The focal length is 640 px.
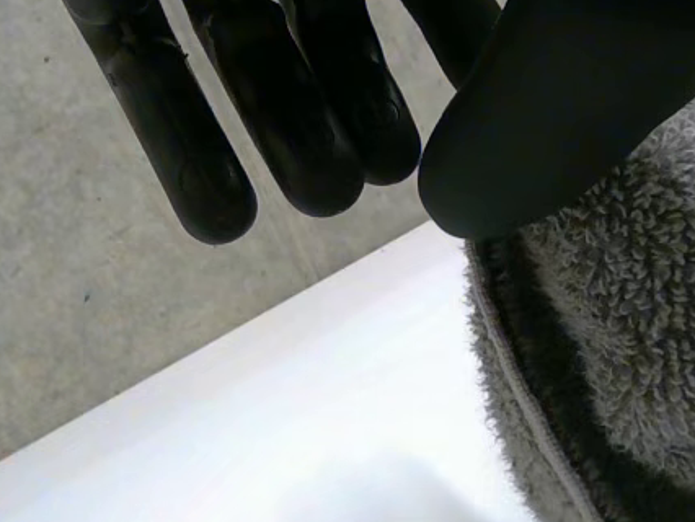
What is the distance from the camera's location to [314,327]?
23.14 inches

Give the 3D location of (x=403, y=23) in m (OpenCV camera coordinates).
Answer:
(0.064, -0.272, 0.715)

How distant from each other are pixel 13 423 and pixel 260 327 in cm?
24.1

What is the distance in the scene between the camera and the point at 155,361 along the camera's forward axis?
667 millimetres

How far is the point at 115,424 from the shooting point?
23.43 inches

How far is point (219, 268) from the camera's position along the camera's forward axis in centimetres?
67.9

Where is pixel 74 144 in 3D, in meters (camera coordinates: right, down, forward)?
(-0.258, -0.111, 0.622)

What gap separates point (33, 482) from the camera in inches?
21.97

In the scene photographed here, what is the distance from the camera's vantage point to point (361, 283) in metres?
0.64

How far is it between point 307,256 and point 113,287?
0.20 meters

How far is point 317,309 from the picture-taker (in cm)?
62.9

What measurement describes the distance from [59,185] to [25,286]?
0.326 ft

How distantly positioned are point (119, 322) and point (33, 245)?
0.11 metres

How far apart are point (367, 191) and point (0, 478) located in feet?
1.44

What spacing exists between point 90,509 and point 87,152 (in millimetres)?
320

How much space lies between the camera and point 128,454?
0.55 metres

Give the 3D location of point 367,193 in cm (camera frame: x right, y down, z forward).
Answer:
(2.4, -7.7, 72.4)

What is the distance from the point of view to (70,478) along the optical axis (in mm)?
542
